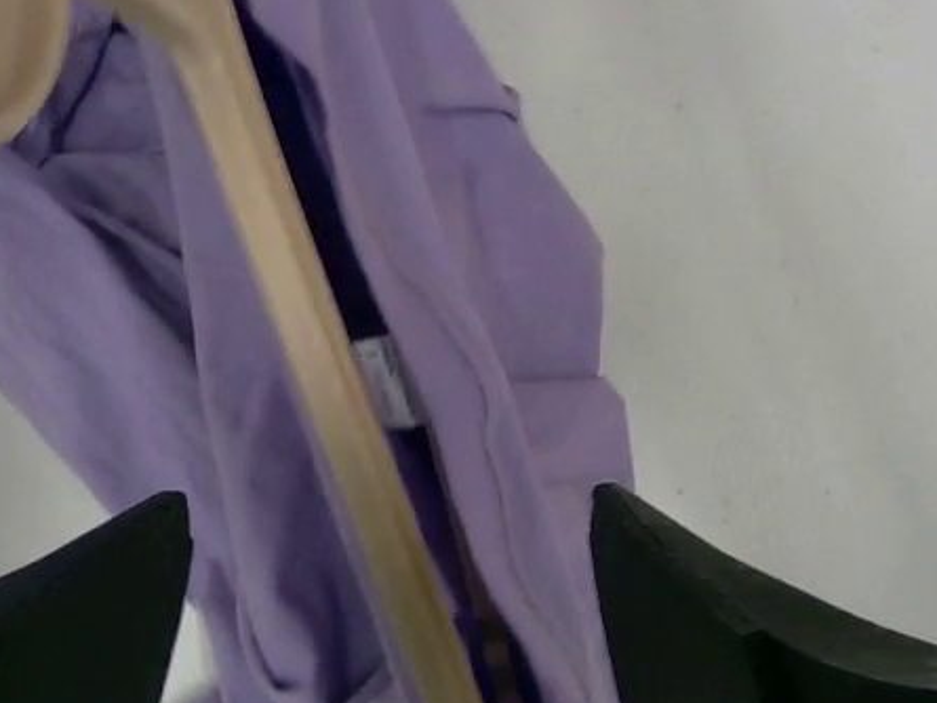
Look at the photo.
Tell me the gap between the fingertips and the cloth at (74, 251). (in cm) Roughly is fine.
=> 19
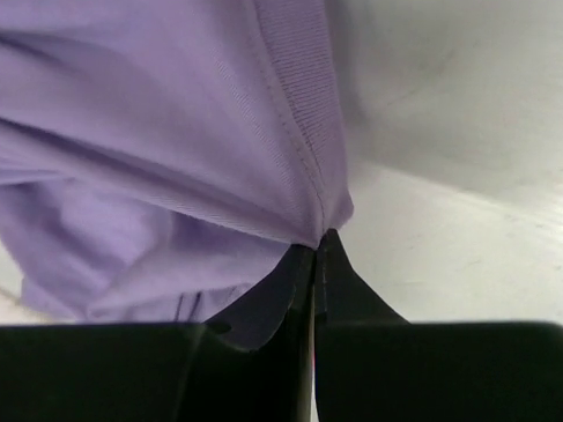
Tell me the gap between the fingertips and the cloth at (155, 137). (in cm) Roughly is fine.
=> 8
